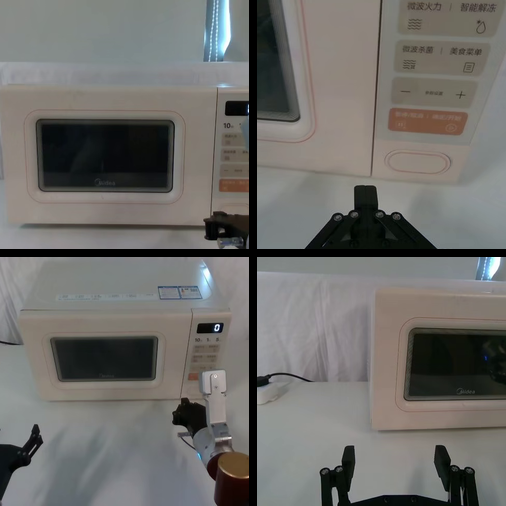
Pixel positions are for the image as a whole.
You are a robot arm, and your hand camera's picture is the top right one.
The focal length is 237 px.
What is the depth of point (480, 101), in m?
0.17
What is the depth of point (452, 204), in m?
0.22
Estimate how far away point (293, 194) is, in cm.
23.1
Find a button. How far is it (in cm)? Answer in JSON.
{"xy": [418, 161], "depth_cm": 21.0}
